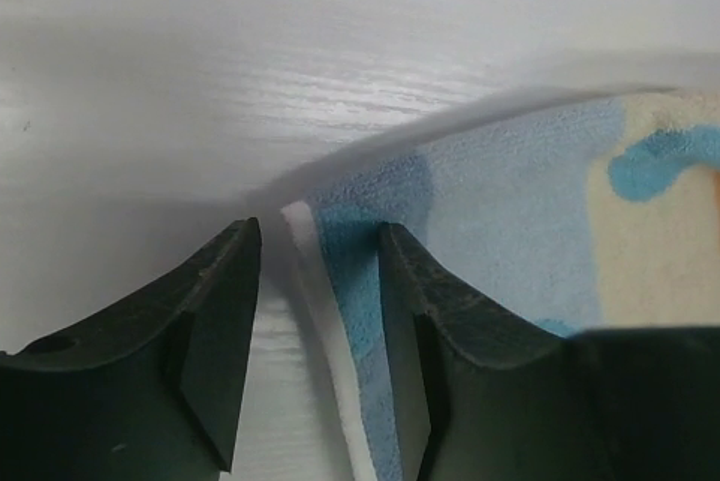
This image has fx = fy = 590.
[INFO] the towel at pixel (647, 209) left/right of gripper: right
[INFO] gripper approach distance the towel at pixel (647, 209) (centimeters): 3.0
